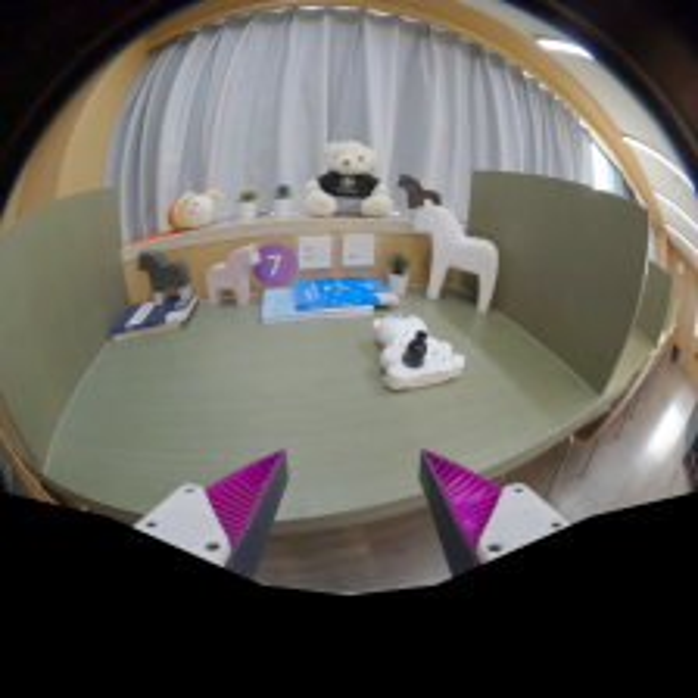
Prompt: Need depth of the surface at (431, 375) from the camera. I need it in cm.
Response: It's 39.0 centimetres away.

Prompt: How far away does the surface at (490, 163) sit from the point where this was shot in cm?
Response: That's 101.6 centimetres.

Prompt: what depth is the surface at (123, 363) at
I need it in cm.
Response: I'd estimate 41.3 centimetres.

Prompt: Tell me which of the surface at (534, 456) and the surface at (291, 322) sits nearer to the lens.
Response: That would be the surface at (534, 456).

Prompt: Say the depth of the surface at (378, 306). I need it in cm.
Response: Maybe 63.8 centimetres.

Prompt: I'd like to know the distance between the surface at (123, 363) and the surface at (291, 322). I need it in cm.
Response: Approximately 38.7 centimetres.

